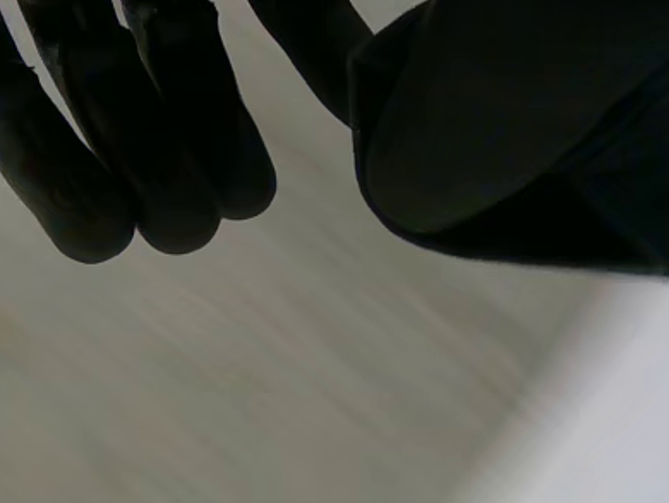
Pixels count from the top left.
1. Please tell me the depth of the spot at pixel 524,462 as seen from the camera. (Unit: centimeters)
61cm
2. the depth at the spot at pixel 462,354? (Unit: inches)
24in
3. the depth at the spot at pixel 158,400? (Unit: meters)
0.53m
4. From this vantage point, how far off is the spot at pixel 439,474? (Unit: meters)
0.59m
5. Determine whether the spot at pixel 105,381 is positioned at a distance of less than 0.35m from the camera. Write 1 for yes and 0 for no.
0
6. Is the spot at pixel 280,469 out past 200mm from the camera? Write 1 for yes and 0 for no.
1
